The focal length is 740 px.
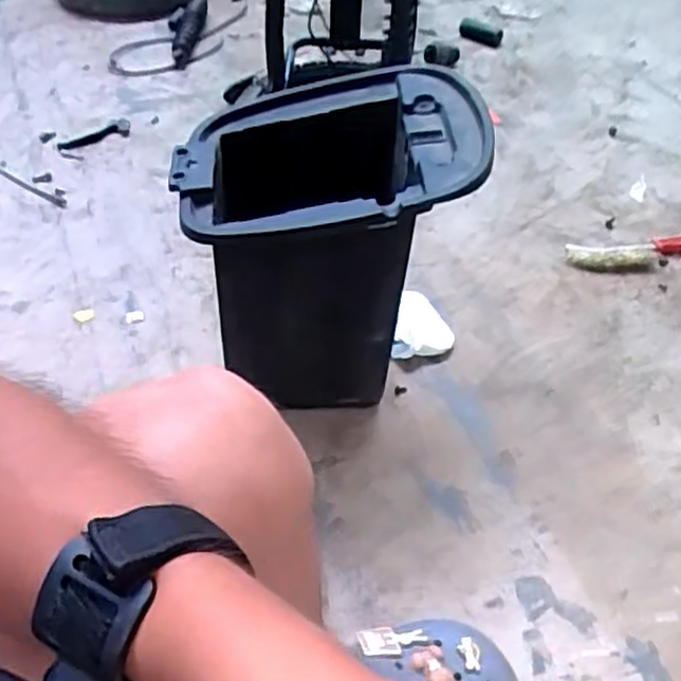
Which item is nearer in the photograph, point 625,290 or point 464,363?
point 464,363

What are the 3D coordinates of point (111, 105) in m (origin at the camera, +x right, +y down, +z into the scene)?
(-0.384, -0.395, 1.227)

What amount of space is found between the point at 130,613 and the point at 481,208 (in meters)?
1.001

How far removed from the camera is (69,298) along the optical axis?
0.993 m

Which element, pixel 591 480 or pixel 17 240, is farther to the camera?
pixel 17 240

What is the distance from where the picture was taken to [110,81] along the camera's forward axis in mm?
1229

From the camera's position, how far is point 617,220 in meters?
1.159

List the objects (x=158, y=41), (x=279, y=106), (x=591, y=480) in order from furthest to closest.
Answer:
(x=158, y=41) > (x=591, y=480) > (x=279, y=106)

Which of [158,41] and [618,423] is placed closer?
[618,423]

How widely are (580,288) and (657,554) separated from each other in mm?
392

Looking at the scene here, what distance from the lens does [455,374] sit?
93.3 centimetres

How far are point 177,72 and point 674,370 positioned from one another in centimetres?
89.8

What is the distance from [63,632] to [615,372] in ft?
2.803

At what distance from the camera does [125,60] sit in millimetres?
1267

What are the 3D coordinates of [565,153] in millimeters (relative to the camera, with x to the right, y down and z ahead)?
(389, -323, 1288)

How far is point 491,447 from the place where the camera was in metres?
0.863

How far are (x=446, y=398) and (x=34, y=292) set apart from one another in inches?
21.99

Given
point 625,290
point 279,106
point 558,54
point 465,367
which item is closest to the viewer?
point 279,106

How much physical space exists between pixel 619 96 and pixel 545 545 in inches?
38.34

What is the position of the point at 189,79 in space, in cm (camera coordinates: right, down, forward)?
(-25.7, -44.5, 125.0)

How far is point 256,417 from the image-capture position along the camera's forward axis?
0.341 meters

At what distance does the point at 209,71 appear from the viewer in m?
1.255

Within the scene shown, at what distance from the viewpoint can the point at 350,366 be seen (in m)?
0.818
